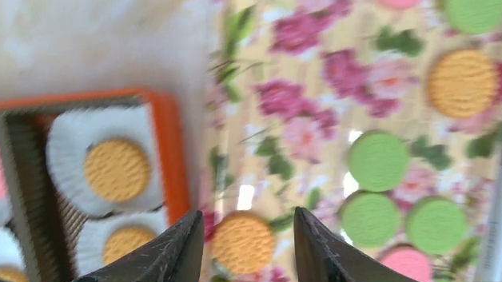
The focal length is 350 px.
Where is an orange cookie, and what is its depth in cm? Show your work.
Position in the image: (464, 73)
Edge pixels: (428, 83), (498, 83)
Apparent size = 498 - 428 = 70 px
Physical size ≈ 5.0 cm
Depth = focal length · physical size / apparent size = 350 · 5.0 / 70 = 25.0 cm
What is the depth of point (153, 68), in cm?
25.7
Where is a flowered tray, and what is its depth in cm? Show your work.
Position in the image: (324, 57)
Edge pixels: (205, 138), (501, 138)
Apparent size = 501 - 205 = 296 px
Physical size ≈ 22.3 cm
Depth = focal length · physical size / apparent size = 350 · 22.3 / 296 = 26.4 cm
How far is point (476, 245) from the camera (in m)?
0.271
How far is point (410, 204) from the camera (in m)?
0.271
